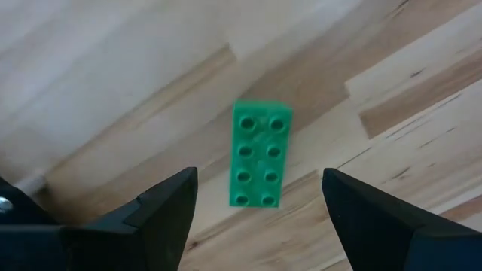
- The green block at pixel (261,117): does the gripper go up or down in its camera picture to point straight at it?
1. up 2. down
- 1
- Along the approach direction, how far must the gripper still advance to reach the green block?
1. 2.8 cm 2. 1.6 cm
- 1
